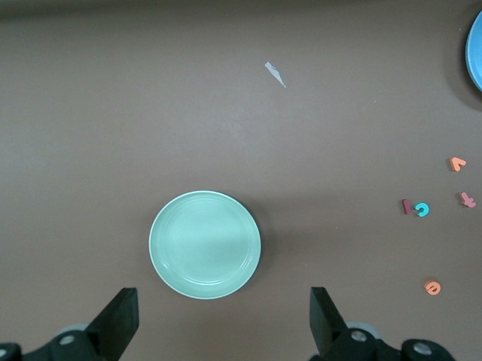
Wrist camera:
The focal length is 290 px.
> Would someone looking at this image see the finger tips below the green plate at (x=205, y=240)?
Yes.
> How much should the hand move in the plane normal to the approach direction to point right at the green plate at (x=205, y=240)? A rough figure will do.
It's 60 millimeters to the left and 73 millimeters down in the gripper's frame.
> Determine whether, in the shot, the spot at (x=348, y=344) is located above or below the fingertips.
In the shot, the spot at (x=348, y=344) is below the fingertips.
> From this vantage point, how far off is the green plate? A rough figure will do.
Looks like 532 millimeters.
